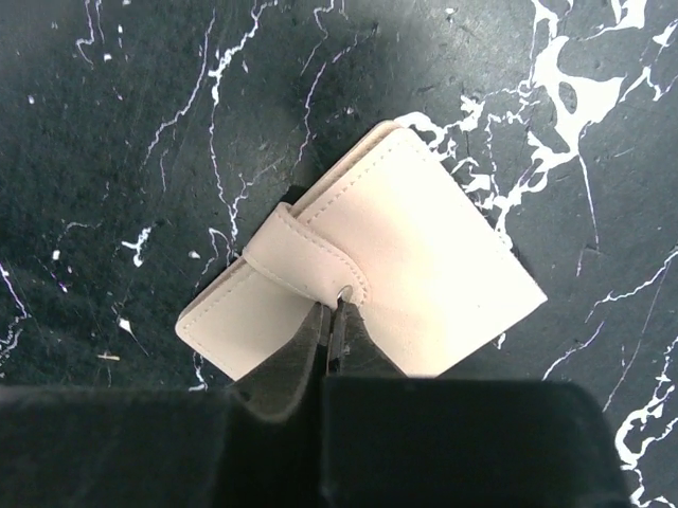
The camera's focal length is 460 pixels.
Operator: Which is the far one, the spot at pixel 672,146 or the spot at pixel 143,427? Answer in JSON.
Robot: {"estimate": "spot at pixel 672,146"}
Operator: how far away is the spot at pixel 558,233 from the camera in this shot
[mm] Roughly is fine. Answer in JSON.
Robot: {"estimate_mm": 149}
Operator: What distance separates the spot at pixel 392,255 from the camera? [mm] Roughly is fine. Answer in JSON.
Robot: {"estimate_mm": 150}
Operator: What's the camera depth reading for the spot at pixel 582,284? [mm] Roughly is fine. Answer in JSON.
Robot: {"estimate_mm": 155}
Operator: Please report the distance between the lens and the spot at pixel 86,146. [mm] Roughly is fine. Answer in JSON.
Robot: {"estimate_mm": 150}
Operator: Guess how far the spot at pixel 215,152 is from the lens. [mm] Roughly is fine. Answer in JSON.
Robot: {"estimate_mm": 147}
